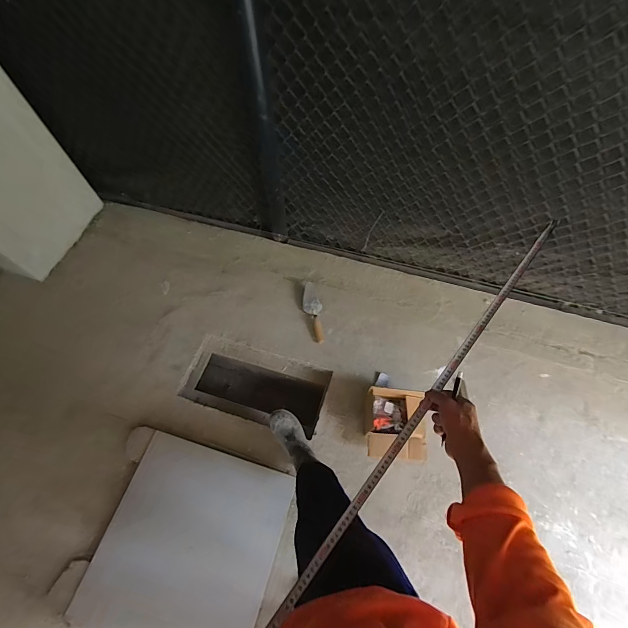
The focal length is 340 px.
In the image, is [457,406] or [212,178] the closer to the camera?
[457,406]

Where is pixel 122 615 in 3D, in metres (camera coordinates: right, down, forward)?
(-0.638, 1.006, 1.122)

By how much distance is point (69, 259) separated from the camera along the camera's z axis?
173.0 cm

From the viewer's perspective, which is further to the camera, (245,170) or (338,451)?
(245,170)

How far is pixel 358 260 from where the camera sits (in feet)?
6.003

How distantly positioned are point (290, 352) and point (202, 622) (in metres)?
0.994

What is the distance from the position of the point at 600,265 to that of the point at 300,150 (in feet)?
4.532

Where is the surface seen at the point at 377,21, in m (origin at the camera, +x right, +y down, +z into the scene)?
(0.182, -0.846, 0.972)

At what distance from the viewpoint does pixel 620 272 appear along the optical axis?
143.7cm

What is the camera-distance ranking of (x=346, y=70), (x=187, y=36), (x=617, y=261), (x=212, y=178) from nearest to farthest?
(x=346, y=70) → (x=187, y=36) → (x=617, y=261) → (x=212, y=178)

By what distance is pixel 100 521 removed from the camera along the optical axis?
1283 millimetres

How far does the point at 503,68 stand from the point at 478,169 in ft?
2.982

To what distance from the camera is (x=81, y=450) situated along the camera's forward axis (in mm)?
1400

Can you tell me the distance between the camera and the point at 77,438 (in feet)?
4.627

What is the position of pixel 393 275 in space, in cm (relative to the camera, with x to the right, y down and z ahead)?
(41.3, -19.8, 173.8)

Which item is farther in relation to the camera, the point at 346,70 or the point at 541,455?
the point at 541,455

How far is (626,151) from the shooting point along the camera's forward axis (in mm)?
1056

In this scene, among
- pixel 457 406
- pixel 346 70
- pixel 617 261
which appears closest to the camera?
pixel 457 406

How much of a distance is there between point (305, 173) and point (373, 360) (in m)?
0.905

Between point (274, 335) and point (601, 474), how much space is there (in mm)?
1432

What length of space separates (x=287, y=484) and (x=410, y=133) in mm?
1381

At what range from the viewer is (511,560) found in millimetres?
335

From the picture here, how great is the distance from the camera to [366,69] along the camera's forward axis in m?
1.096
